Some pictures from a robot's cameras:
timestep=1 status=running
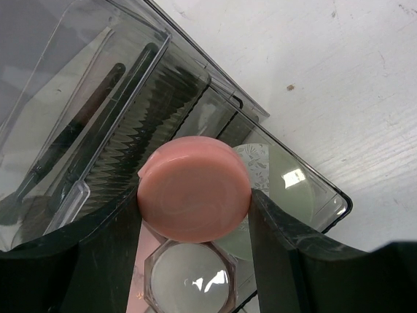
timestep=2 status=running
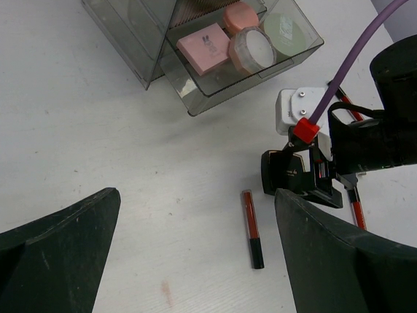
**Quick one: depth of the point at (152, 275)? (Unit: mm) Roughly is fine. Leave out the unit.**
321

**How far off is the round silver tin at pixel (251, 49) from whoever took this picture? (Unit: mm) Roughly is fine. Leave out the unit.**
372

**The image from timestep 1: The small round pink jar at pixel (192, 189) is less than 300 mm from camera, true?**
Yes.

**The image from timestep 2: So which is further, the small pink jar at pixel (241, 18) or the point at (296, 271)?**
small pink jar at pixel (241, 18)

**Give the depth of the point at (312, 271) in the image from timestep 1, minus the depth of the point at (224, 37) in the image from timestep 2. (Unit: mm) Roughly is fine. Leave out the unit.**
-340

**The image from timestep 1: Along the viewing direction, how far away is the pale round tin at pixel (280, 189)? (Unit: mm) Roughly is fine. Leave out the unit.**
177

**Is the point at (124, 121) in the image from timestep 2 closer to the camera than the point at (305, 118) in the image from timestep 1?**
No.

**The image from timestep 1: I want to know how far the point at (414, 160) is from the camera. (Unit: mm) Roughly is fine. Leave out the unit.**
218

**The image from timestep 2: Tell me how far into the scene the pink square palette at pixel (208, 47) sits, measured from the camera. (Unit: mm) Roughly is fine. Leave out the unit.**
379

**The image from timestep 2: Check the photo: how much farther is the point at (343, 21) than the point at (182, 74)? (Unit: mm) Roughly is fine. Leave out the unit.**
336

